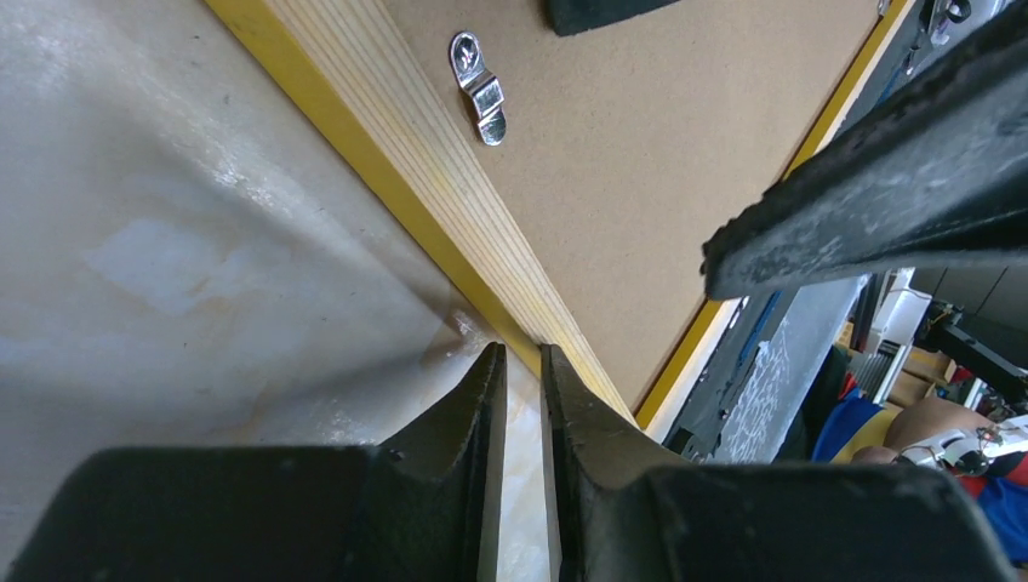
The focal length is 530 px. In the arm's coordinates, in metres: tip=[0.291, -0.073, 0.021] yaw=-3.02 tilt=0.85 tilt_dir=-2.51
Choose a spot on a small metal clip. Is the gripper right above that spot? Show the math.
Small metal clip: at (477, 79)
Going straight down, the gripper lands at: (514, 353)
Error right in the picture ≈ -0.009 m
Error up in the picture ≈ 0.075 m
Picture right, in the arm's axes = (cos(yaw), sin(yaw)) = (cos(-3.02), sin(-3.02)) = (-0.993, -0.121)
Picture up, in the arm's axes = (-sin(yaw), cos(yaw)) = (0.121, -0.993)
Move = error right * picture right + error up * picture up = -0.009 * (-0.993, -0.121) + 0.075 * (0.121, -0.993) = (0.018, -0.073) m
Target = tip + move = (0.291, -0.073) + (0.018, -0.073) = (0.309, -0.146) m
Length of the move = sqrt(0.018^2 + (-0.073)^2) = 0.075 m
Lined up (within 0.02 m)? 0.075 >= 0.02, so no
